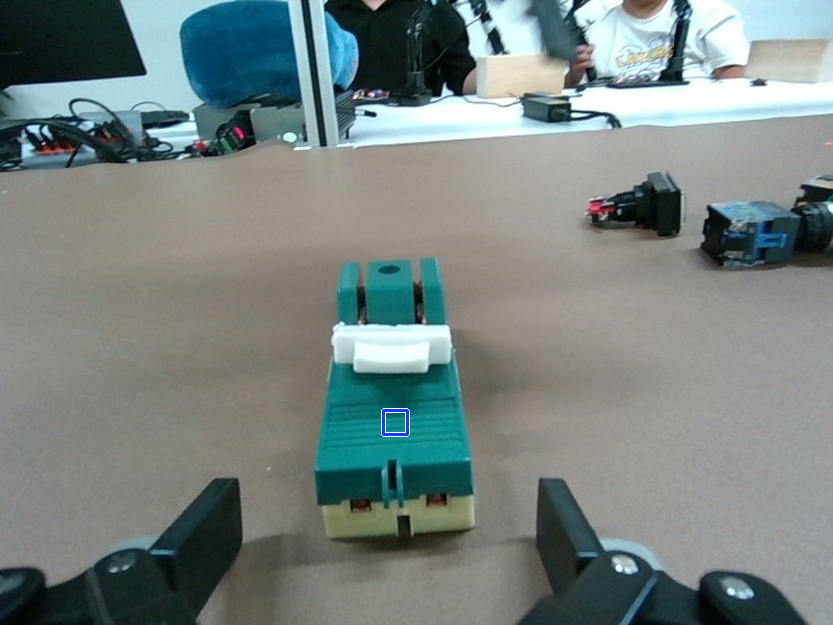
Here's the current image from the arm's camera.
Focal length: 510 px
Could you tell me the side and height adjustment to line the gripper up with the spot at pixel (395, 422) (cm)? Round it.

right: 0 centimeters, up: 3 centimeters

